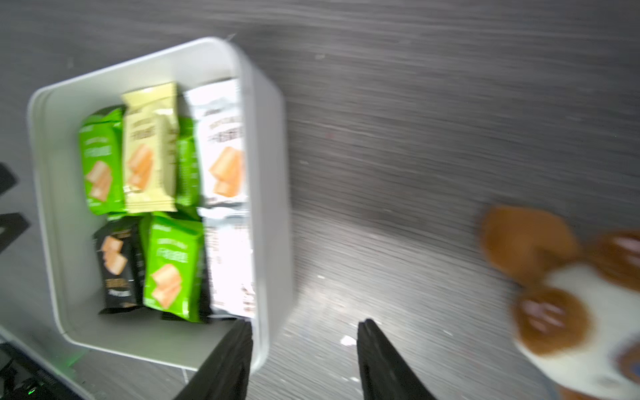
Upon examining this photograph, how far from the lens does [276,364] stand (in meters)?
0.192

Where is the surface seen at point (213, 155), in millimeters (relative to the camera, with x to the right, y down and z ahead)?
(-67, -29, 154)

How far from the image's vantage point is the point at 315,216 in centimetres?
17.0

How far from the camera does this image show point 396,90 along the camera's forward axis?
5.82 inches

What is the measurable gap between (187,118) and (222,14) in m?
0.086

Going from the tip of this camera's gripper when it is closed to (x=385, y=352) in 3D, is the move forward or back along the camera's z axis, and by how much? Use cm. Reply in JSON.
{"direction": "back", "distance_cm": 2.9}

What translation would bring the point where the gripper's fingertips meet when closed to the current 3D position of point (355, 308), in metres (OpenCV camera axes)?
(0.032, 0.024, 0.072)

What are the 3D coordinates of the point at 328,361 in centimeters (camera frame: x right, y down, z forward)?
(1.3, 11.8, 17.8)

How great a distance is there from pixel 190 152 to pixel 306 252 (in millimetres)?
112

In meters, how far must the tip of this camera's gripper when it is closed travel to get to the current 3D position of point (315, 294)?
0.083

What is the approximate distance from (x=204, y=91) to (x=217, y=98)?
0.013 metres

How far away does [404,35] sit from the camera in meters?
0.144

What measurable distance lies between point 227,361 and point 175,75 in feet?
0.541

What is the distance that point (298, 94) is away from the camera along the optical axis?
0.168 metres

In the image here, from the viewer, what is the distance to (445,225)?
0.474 feet

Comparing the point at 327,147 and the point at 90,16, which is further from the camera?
the point at 90,16

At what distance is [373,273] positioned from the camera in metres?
0.160

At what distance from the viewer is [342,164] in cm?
16.2

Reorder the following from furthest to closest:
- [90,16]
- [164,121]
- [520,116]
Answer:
[90,16] > [164,121] > [520,116]

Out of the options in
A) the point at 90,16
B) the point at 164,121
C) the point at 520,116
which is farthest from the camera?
the point at 90,16

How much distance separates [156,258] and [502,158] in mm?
246

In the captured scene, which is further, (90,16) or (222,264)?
(90,16)

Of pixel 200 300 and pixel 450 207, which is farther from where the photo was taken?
pixel 200 300

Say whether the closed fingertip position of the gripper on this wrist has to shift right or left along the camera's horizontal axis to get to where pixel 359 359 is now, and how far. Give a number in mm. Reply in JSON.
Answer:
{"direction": "right", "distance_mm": 18}

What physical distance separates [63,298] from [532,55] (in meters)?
0.360

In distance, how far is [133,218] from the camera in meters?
0.190

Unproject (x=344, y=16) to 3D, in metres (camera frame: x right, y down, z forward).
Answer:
(0.023, -0.118, 0.153)
